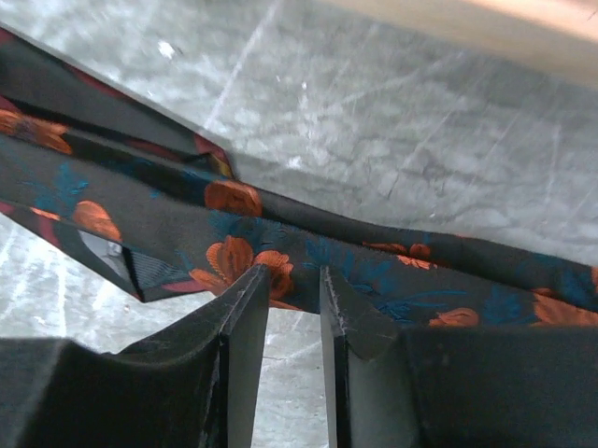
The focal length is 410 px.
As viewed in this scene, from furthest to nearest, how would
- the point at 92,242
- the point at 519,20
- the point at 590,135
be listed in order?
the point at 92,242 → the point at 590,135 → the point at 519,20

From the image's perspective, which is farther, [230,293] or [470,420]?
[230,293]

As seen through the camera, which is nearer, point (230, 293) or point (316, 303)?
point (230, 293)

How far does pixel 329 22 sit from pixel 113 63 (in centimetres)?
8.7

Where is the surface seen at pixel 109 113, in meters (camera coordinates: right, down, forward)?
(-0.076, -0.044, 0.163)

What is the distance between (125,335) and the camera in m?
0.194

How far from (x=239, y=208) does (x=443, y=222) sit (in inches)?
3.21

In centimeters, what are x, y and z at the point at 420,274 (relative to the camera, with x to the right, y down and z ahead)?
(4.7, 2.0, 15.5)

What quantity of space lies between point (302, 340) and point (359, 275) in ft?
0.155

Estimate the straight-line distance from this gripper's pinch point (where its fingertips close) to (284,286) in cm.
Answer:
1.6

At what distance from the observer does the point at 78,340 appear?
0.649ft

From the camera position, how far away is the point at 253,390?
118mm

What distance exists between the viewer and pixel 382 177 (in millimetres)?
160

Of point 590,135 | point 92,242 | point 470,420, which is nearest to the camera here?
point 470,420

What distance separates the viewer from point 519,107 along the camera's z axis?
0.147 m

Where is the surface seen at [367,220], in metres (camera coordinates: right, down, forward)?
(0.028, -0.001, 0.165)

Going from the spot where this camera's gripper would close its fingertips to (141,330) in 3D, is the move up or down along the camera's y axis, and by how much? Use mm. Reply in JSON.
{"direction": "down", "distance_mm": 32}

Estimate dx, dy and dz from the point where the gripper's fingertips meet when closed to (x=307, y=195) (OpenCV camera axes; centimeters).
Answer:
(0.5, -3.0, 1.6)

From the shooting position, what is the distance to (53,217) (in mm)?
171

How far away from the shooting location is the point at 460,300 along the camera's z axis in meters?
0.157

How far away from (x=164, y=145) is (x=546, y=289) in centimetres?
16.2

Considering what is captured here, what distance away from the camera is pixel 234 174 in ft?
0.548

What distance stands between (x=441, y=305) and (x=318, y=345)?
2.28 inches

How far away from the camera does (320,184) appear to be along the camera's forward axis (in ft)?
0.537

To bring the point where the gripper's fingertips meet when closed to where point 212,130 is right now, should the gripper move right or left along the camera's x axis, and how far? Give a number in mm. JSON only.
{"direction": "left", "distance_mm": 33}
